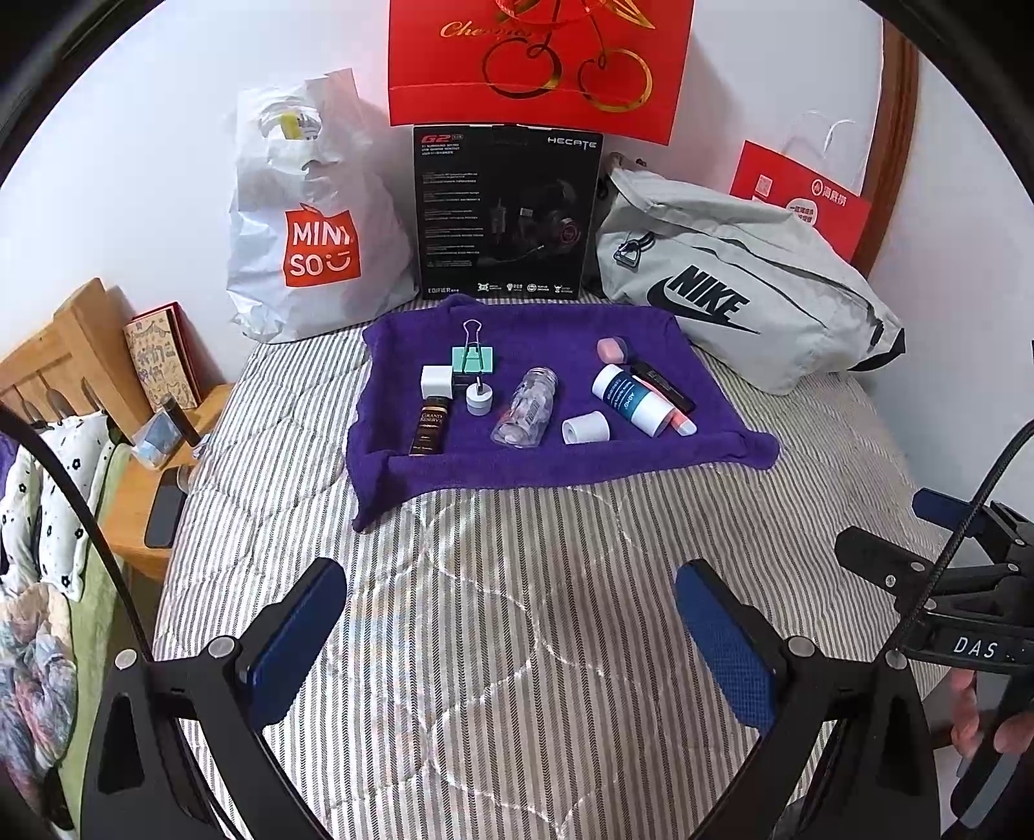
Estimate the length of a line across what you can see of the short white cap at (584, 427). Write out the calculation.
Actual size ≈ 4.0 cm
Opposite edges: (561, 430), (608, 425)
Apparent size = √((608 − 561)² + (430 − 425)²) = 47 px
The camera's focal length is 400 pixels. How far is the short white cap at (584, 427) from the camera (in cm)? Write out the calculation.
Distance from the camera = focal length × actual size ÷ apparent size = 400 × 4.0 ÷ 47 = 34.0 cm
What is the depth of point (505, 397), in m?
0.380
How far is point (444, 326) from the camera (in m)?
0.415
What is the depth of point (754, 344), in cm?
38.6
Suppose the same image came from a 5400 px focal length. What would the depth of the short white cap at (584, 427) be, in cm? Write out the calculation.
Distance from the camera = focal length × actual size ÷ apparent size = 5400 × 4.0 ÷ 47 = 459.6 cm
